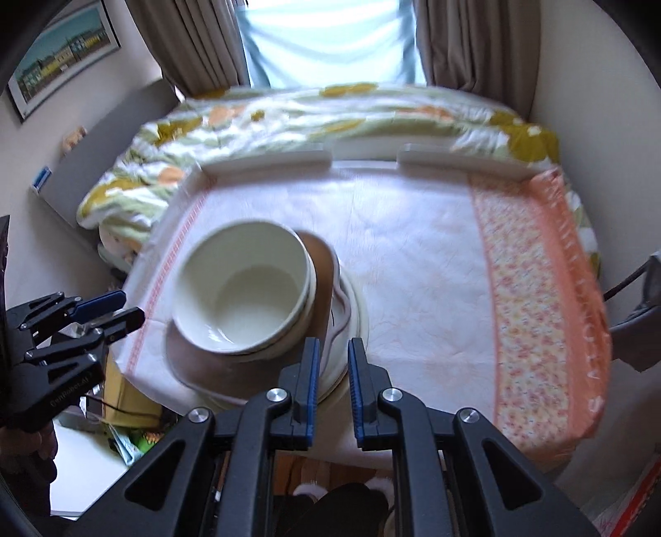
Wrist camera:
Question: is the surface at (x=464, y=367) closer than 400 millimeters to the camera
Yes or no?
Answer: yes

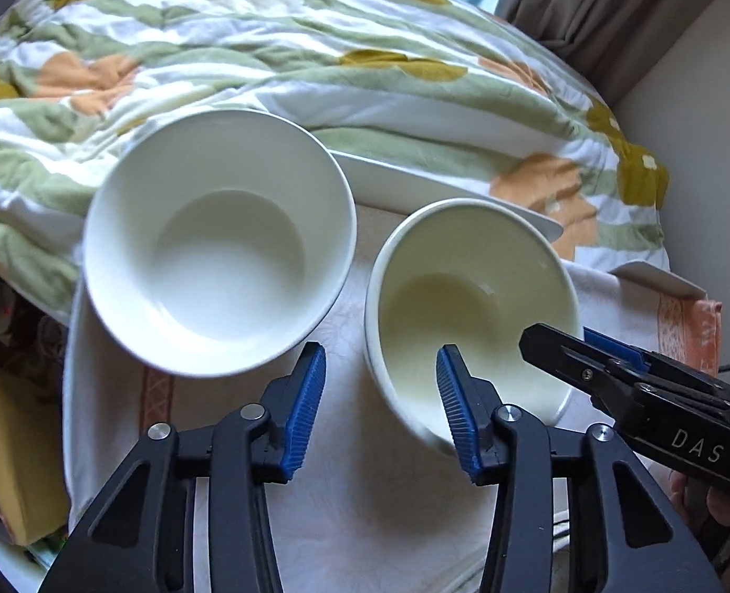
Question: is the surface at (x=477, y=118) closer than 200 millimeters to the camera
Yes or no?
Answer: no

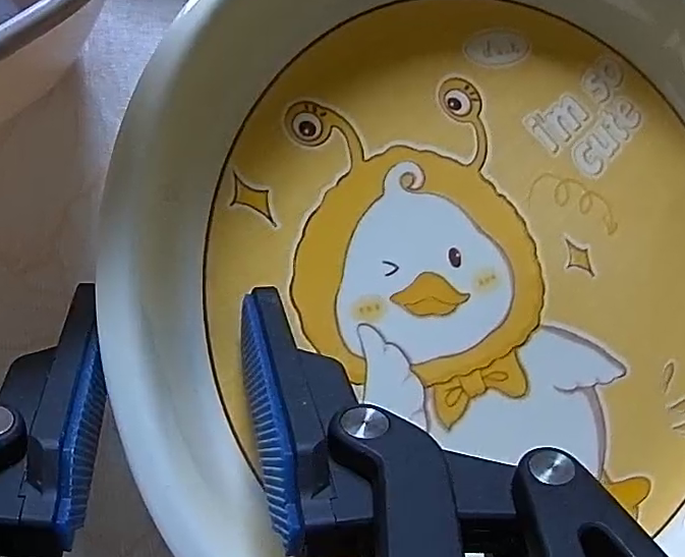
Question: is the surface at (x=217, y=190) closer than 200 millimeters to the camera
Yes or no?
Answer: yes

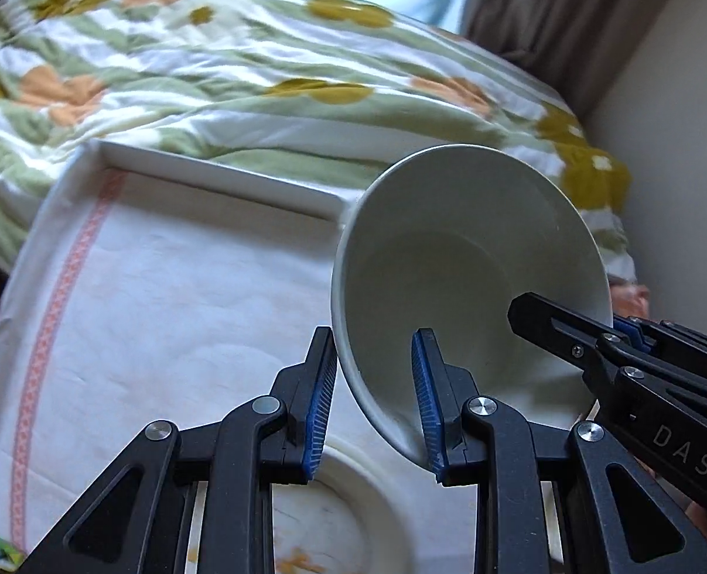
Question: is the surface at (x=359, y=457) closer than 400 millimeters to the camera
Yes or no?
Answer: yes

